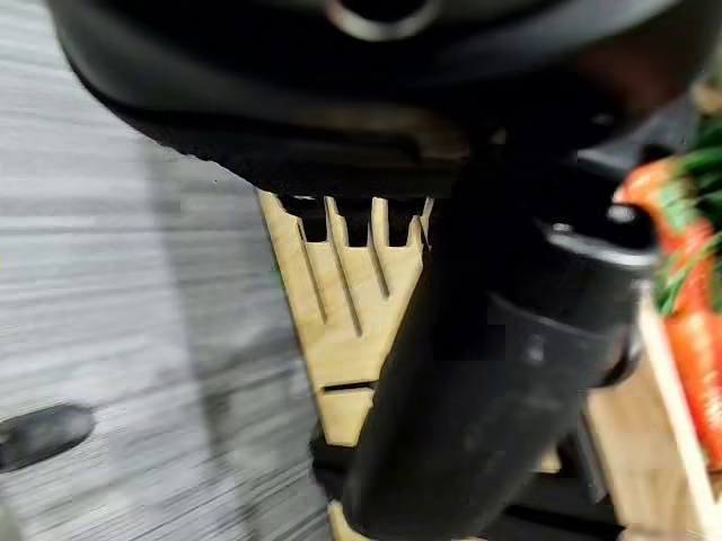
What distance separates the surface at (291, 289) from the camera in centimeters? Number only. 70.0
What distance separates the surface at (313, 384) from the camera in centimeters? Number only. 75.9
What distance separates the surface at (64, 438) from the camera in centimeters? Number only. 49.8
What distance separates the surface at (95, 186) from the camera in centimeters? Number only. 62.2
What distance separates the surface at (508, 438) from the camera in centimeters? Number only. 6.1
